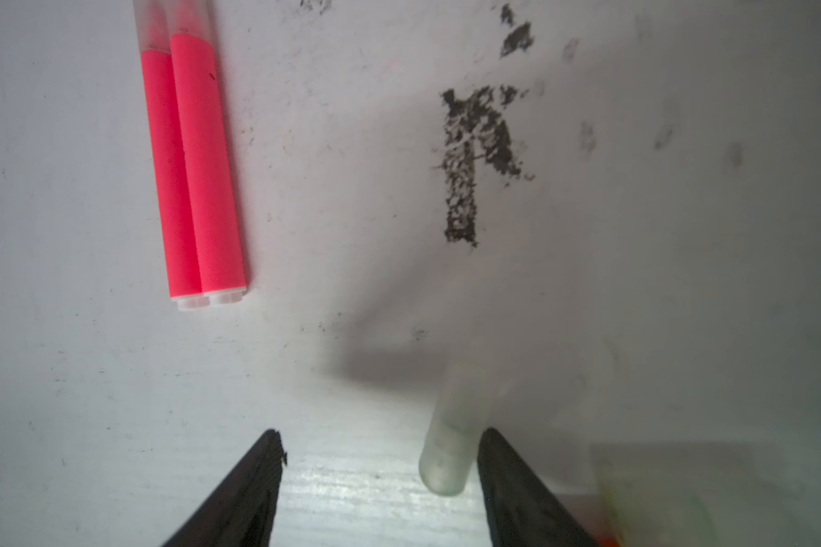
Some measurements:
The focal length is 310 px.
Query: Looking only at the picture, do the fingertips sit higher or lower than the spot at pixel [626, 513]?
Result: Higher.
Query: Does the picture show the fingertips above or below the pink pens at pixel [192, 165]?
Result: Below.
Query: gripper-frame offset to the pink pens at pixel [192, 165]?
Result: 69 millimetres left, then 68 millimetres up, then 57 millimetres forward.
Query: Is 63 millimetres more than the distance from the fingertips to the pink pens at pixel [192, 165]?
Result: No.
